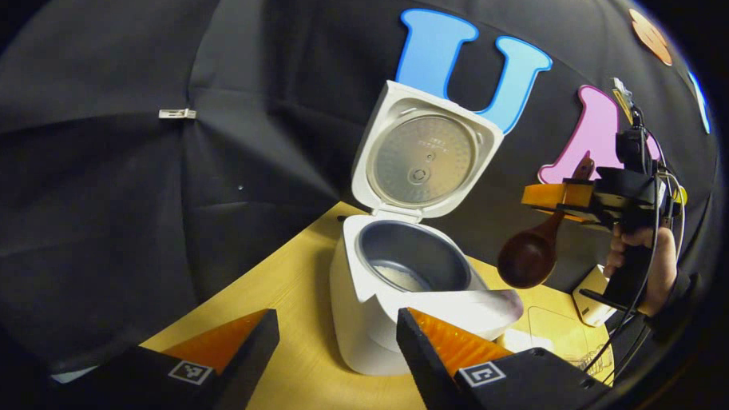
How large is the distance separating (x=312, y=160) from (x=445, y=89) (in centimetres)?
41.7

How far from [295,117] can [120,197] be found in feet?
1.69

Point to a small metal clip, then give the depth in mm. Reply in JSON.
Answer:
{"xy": [176, 114], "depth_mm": 445}

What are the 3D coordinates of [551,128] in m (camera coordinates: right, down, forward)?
(0.430, -0.190, 0.442)

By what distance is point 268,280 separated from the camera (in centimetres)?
42.5

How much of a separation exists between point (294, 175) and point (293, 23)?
493 mm

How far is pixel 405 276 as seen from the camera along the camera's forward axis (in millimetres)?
504

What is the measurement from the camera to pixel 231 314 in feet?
1.05

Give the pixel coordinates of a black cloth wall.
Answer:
(101, 170)

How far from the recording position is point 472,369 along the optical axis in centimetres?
6.9

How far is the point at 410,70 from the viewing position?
0.48 meters

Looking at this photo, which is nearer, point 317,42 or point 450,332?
point 450,332

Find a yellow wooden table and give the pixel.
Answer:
(308, 401)

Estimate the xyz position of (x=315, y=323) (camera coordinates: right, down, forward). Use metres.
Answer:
(-0.075, 0.219, 0.370)

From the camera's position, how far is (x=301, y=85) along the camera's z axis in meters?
0.57

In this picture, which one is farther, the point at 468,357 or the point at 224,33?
the point at 224,33

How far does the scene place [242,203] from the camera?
2.369ft

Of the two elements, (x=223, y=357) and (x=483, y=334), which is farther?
(x=483, y=334)

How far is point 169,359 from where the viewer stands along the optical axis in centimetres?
5.9

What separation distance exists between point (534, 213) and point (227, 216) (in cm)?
88.1
